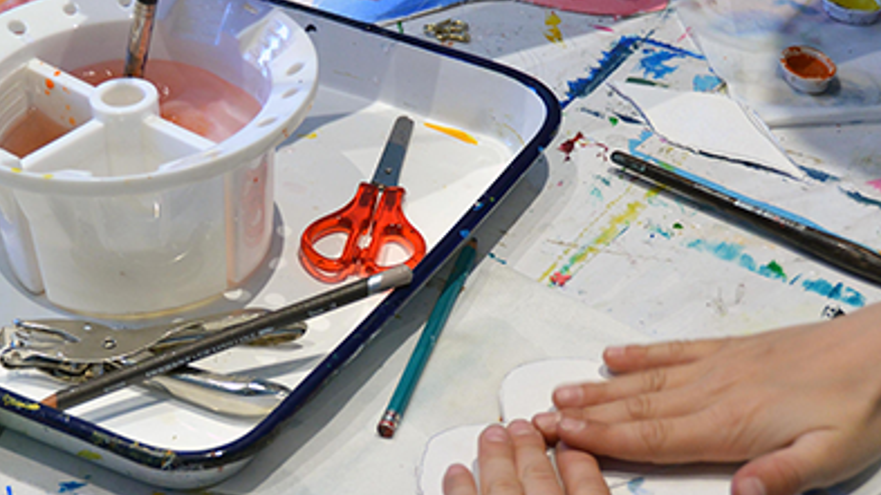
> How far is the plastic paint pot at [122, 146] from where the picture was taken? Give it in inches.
26.5 in
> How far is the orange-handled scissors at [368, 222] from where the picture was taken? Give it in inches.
28.0 in
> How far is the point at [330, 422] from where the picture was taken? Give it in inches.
25.5 in
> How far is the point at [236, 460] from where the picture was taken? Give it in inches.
23.8 in
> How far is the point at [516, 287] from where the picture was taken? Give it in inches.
27.3 in
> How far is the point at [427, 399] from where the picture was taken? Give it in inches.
25.7 in
